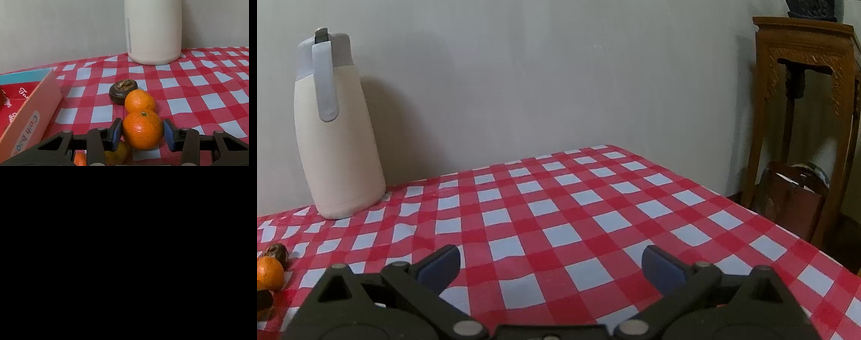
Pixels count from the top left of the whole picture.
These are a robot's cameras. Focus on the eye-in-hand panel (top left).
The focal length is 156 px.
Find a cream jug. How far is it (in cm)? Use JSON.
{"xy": [153, 9], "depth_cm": 27.3}
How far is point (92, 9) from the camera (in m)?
0.381
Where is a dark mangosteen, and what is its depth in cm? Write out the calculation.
Position in the image: (123, 91)
Edge pixels: (112, 101), (130, 79)
Size in pixels = sqrt((130 - 112)^2 + (101 - 79)^2) = 28 px
Actual size ≈ 4.2 cm
Depth = focal length * actual size / size in pixels = 156 * 4.2 / 28 = 23.4 cm
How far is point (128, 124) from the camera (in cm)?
13.2
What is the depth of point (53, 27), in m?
0.385
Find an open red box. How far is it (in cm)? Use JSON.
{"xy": [18, 117], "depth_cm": 12.6}
